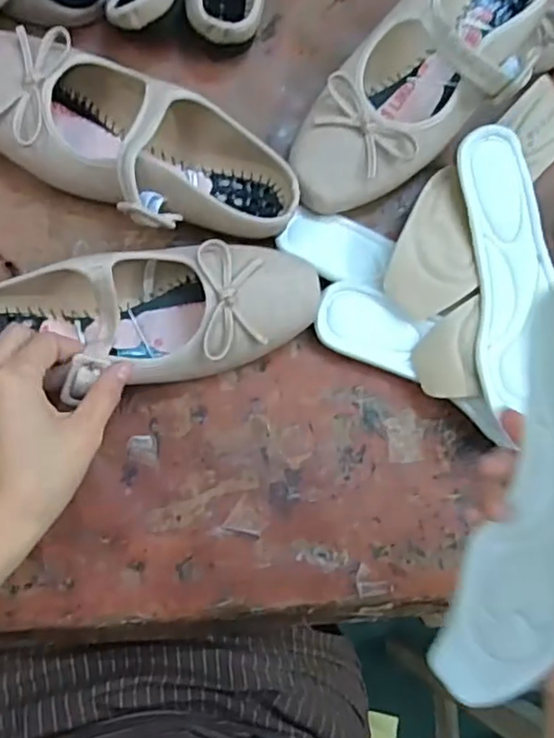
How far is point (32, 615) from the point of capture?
1.235 ft

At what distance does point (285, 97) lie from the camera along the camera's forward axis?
1.568 feet

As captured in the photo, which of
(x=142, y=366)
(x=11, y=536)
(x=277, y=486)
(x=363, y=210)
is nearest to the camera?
(x=11, y=536)

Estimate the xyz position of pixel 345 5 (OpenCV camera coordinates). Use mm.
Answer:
(51, -279, 506)

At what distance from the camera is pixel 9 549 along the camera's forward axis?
0.30 meters

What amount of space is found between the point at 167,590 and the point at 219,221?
0.26 meters

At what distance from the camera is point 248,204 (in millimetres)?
448

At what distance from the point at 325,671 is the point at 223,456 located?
0.21 m

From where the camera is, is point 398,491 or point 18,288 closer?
point 18,288

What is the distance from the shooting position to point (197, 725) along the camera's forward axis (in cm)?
42.0

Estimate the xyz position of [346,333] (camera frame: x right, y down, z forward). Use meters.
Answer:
(0.049, -0.024, 0.448)

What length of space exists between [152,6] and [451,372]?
31.9 cm

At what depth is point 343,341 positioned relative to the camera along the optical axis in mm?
448

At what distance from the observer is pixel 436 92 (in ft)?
1.58

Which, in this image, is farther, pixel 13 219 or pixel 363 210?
pixel 363 210

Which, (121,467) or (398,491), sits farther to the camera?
(398,491)

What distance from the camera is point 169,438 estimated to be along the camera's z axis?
0.42m

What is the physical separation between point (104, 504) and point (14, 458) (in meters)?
0.10

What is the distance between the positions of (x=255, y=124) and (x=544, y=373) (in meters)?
0.28

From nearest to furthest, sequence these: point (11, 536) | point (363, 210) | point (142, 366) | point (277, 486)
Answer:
point (11, 536), point (142, 366), point (277, 486), point (363, 210)

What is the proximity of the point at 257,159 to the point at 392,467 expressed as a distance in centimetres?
24.2

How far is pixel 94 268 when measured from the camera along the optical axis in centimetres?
37.5

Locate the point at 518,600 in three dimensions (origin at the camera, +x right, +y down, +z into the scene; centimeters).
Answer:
(13.2, 12.8, 33.6)
